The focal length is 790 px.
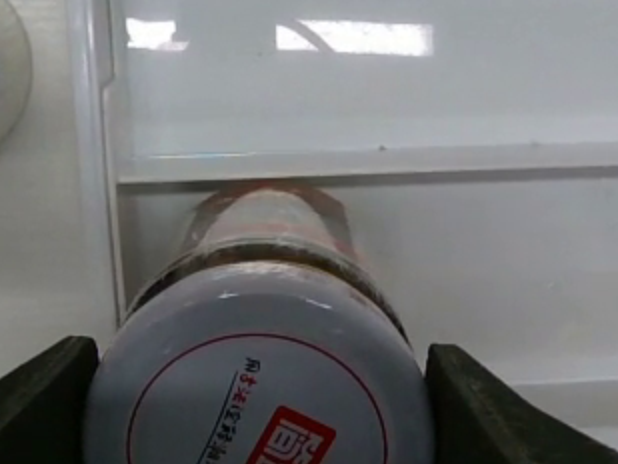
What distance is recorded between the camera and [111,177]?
20.2 centimetres

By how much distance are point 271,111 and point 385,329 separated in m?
0.12

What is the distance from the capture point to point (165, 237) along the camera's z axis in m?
0.24

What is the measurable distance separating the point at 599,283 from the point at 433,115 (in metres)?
0.08

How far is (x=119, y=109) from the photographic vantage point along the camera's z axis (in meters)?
0.22

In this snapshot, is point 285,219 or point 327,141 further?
point 327,141

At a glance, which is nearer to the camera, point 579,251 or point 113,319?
point 113,319

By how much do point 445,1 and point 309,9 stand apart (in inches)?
1.56

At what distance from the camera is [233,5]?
22.6 cm

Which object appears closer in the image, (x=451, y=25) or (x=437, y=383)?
(x=437, y=383)

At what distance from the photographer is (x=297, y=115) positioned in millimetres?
234

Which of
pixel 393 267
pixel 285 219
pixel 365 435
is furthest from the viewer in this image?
pixel 393 267

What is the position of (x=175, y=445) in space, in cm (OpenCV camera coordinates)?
(-2.3, 3.6, 13.1)

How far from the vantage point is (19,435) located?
4.11 inches

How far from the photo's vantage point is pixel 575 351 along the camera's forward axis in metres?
0.26

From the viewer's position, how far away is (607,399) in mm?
266

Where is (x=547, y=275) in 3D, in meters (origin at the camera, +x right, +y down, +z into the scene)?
(0.076, 0.014, 0.254)

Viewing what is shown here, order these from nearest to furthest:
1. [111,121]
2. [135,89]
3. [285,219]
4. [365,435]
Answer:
[365,435] → [285,219] → [111,121] → [135,89]

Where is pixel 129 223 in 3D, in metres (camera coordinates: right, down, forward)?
(-0.054, -0.003, 0.236)

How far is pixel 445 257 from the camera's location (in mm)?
249

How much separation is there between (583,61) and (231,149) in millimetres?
108

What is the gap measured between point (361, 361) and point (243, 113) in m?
0.12
